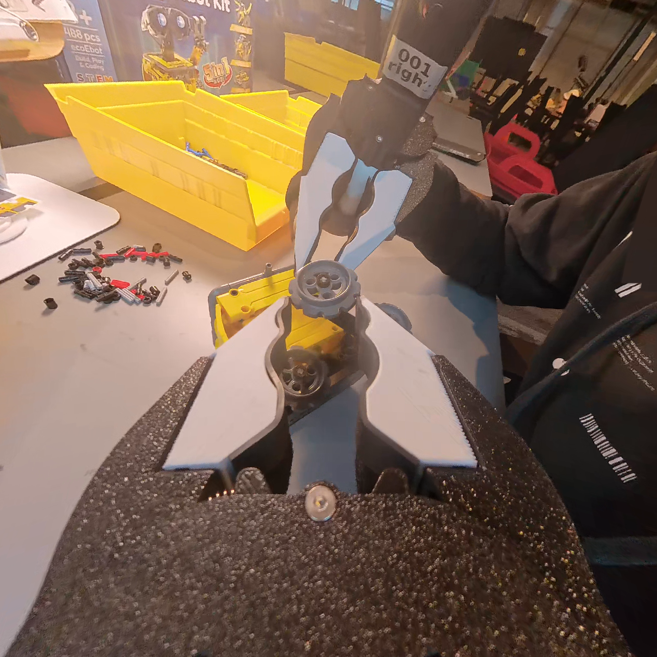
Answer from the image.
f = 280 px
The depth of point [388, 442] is 6.8 cm.
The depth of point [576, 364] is 23.7 cm.
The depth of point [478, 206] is 35.8 cm.
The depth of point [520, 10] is 397.5 cm.
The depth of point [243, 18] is 49.9 cm.
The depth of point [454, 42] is 15.7 cm.
